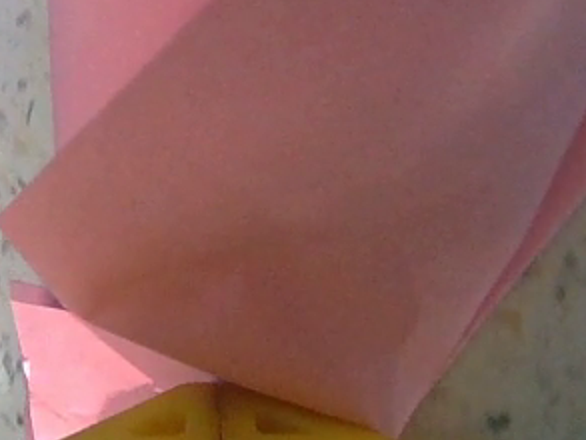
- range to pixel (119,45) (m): 0.090
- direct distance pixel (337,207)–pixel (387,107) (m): 0.011
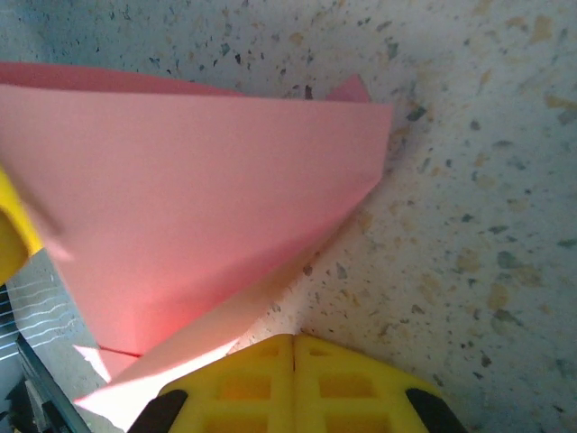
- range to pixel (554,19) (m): 0.045
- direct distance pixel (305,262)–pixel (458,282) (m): 0.035
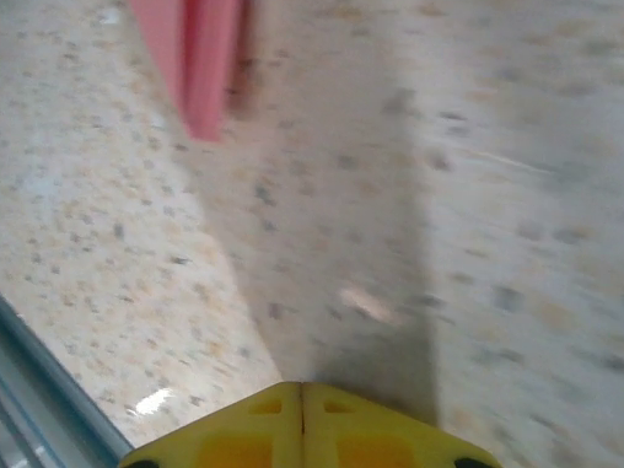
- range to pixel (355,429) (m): 0.073
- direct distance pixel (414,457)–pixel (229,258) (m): 0.058
